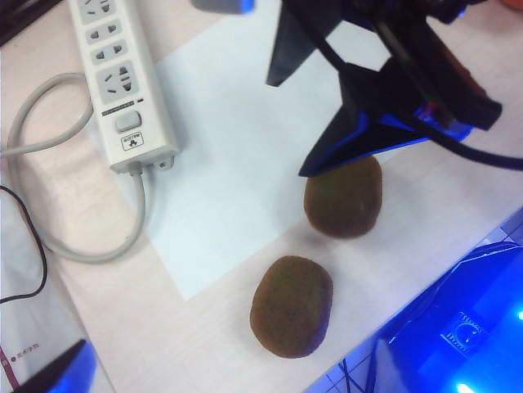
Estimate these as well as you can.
Input: Picture-wise, does getting the kiwi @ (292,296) to the white power strip require moving it down or up?
Output: up
Input: To reach the kiwi, does the white power strip need to go left or right, judging by the image?
Output: right
Input: If the camera-carrying gripper advances 0.1 m, do the fingertips stop short of the point even with the white power strip? (yes/no)
Output: Yes
